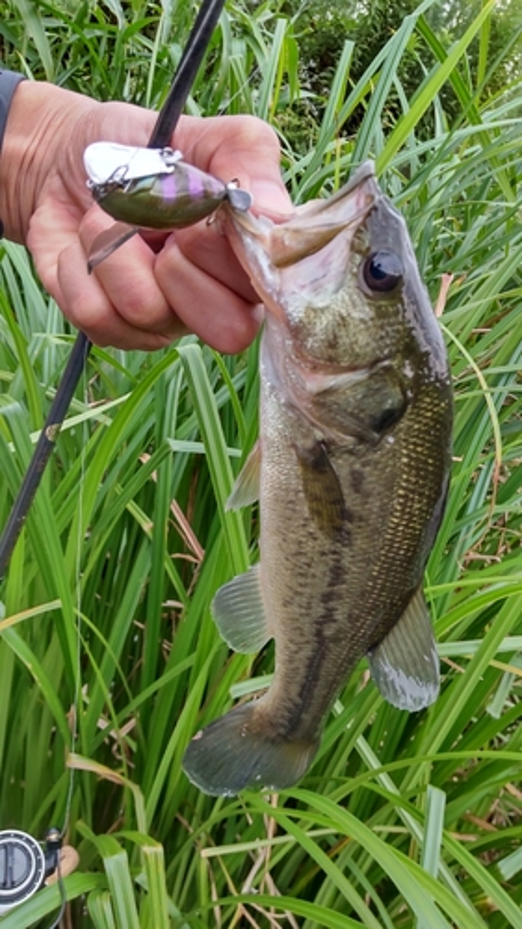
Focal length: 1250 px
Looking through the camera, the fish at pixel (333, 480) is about 554 millimetres away.
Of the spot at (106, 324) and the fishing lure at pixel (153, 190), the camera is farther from the spot at (106, 324).
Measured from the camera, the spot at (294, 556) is 570 millimetres away.
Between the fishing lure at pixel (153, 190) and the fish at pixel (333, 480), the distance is 167 millimetres.
